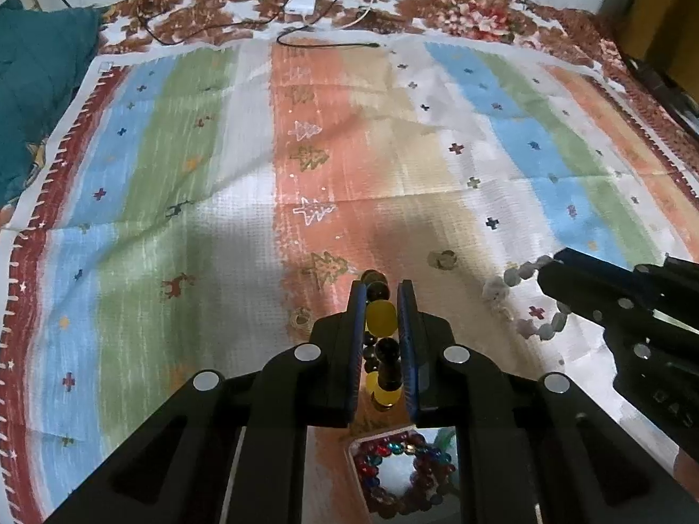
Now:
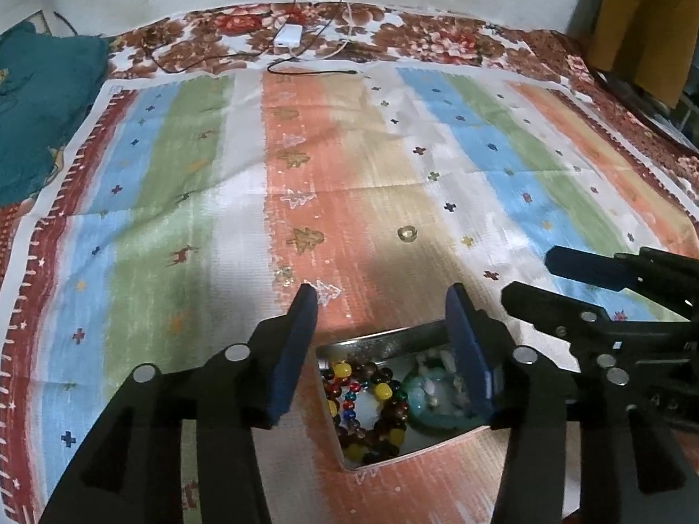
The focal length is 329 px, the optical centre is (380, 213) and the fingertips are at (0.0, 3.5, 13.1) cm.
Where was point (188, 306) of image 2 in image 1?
[187, 358]
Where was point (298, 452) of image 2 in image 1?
out of view
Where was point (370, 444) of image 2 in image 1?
[401, 510]
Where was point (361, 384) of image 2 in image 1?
[392, 448]
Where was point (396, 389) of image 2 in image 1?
[434, 453]
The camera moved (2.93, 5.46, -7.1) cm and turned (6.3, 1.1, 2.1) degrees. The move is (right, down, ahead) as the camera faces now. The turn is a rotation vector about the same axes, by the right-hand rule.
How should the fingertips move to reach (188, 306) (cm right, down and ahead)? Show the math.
In image 1: (187, 358)
Lens distortion: too large to triangulate
Depth: about 26.6 cm
Right of the camera: about -18.4 cm
Down from the camera: about 9.0 cm
Offset = (right, down, depth) - fingertips = (-18.4, 9.0, 26.6) - (0.0, 3.5, 13.1) = (-18.4, 5.5, 13.5) cm
Between the fingers? no
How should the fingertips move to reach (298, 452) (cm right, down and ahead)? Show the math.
In image 1: out of view, so can't triangulate
Depth: about 19.6 cm
Right of the camera: about -6.3 cm
Down from the camera: about 18.3 cm
Offset = (right, down, depth) - fingertips = (-6.3, 18.3, 19.6) - (0.0, 3.5, 13.1) = (-6.3, 14.8, 6.5) cm
Between the fingers? no
